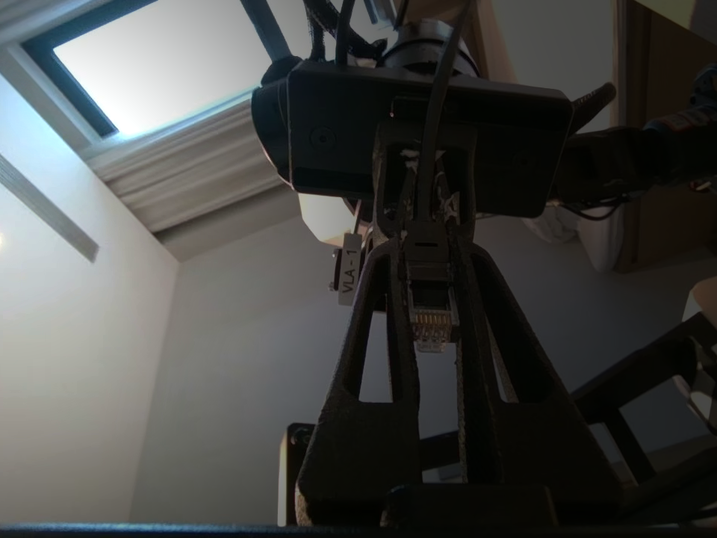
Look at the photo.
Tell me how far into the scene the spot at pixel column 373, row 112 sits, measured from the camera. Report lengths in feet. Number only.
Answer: 0.6
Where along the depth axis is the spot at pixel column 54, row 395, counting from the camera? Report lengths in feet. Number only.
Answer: 6.6
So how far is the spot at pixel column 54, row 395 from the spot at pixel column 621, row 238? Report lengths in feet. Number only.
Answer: 7.5
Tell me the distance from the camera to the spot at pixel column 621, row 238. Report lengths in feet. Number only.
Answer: 5.6
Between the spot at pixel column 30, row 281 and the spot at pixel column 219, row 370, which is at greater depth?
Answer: spot at pixel column 219, row 370
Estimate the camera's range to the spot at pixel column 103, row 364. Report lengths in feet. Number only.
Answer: 7.6
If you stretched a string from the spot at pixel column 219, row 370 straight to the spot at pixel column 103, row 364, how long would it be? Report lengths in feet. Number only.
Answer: 1.7
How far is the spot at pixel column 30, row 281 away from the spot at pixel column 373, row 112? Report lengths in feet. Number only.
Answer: 7.7
